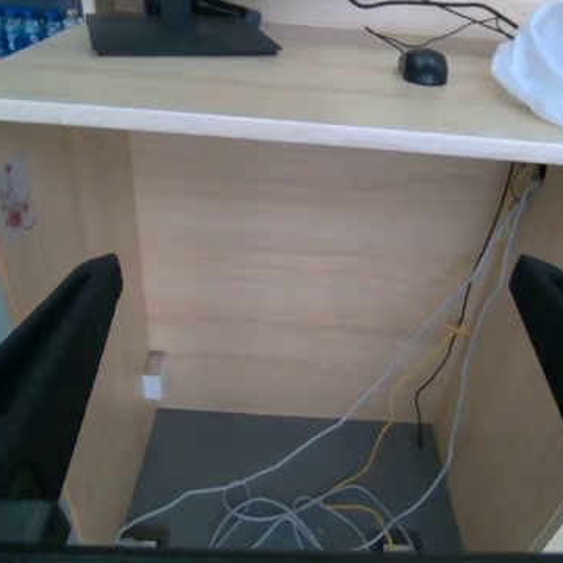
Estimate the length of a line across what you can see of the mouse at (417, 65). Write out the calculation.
Real size ≈ 5.5 cm
Edges: (397, 63), (447, 69)
Apparent size = √((447 − 397)² + (69 − 63)²) = 50 px
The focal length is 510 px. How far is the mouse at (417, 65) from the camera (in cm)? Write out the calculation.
Depth = focal length × real size ÷ apparent size = 510 × 5.5 ÷ 50 = 56.1 cm
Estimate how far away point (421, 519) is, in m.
1.142
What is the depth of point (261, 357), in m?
1.202
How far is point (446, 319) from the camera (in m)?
1.107
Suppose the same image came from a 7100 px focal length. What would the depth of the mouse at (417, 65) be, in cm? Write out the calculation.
Depth = focal length × real size ÷ apparent size = 7100 × 5.5 ÷ 50 = 781.0 cm
